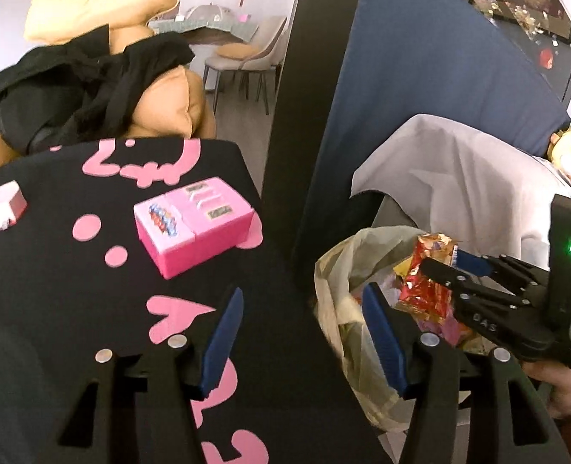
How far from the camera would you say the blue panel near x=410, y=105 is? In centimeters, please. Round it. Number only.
40
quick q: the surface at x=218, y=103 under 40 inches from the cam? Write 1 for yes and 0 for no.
0
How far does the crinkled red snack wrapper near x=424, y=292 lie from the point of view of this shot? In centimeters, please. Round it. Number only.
23
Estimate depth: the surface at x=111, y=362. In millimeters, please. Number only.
62
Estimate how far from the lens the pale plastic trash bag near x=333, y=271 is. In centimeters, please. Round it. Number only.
29
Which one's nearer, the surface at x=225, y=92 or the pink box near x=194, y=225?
pink box near x=194, y=225
